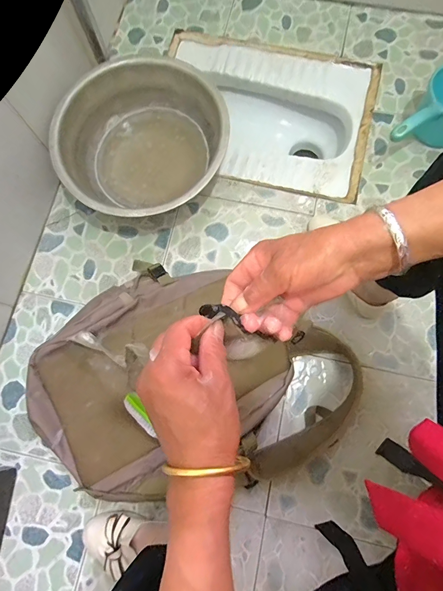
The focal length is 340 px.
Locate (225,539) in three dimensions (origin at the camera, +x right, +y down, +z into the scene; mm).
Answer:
(2, 148, 205)

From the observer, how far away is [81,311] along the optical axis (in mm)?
642

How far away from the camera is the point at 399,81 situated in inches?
32.22

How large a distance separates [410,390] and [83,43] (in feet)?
3.36

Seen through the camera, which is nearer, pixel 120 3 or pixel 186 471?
pixel 186 471

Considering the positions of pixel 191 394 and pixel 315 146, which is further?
pixel 315 146

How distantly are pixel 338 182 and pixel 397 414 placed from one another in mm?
510

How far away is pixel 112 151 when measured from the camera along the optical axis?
0.78 metres

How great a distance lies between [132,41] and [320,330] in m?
0.88

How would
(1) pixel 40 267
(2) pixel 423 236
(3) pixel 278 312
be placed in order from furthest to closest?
(1) pixel 40 267 → (3) pixel 278 312 → (2) pixel 423 236

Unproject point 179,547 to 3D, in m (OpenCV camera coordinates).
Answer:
(-0.025, 0.149, 0.200)

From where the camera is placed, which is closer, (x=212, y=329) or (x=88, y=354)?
(x=212, y=329)

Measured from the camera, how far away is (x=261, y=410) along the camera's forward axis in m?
0.61

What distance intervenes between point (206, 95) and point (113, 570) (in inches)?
35.93

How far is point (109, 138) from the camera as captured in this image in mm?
791

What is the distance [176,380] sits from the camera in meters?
0.22

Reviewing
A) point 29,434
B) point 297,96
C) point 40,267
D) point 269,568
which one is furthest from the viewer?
point 297,96

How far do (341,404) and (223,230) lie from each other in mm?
428

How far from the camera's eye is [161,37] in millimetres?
889

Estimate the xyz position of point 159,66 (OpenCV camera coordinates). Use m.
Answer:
(-0.132, -0.490, 0.722)

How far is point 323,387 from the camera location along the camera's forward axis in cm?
65.8

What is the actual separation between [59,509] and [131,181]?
2.173 ft

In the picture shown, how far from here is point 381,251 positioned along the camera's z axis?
0.25 meters
